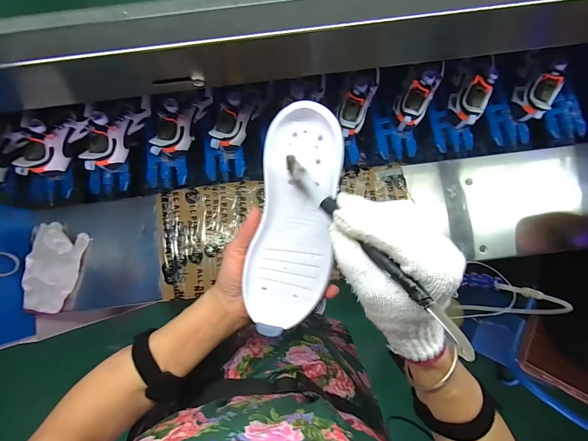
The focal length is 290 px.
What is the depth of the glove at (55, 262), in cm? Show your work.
Edges: (59, 222), (30, 311)
Real span ≈ 19.9 cm
Apparent span = √((59 - 30)² + (311 - 222)²) = 94 px
Distance = focal length · real span / apparent span = 290 · 19.9 / 94 = 61.4 cm
